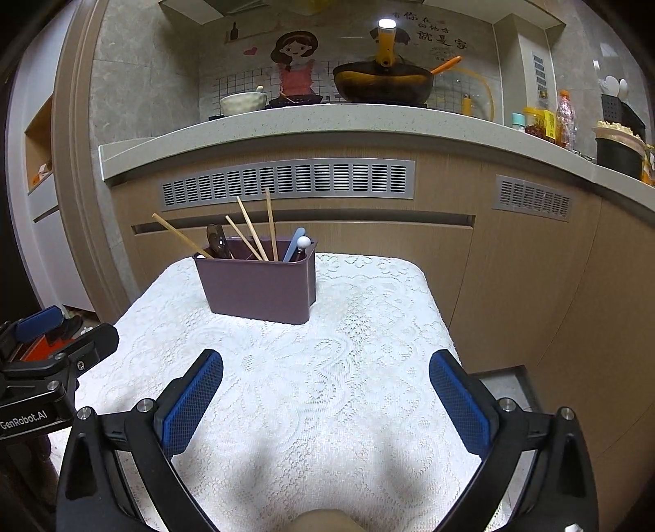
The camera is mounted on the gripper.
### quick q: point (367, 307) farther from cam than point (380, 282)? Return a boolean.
false

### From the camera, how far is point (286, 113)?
It's roughly 391 millimeters from the lens.

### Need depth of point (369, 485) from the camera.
Around 169 millimeters.

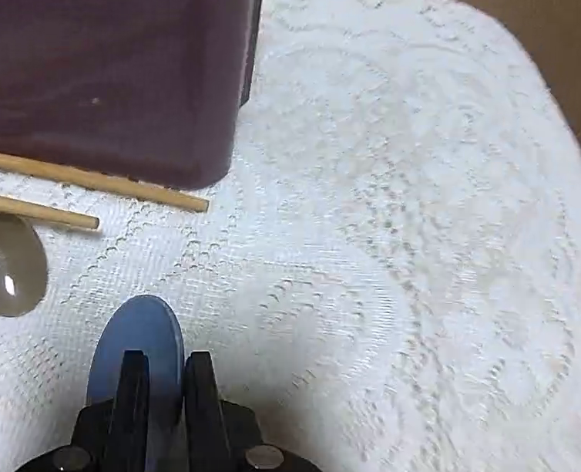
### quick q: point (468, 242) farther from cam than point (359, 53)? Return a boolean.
false

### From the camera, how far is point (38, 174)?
It's roughly 176 millimeters from the lens.

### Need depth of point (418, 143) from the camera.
Around 222 millimeters.

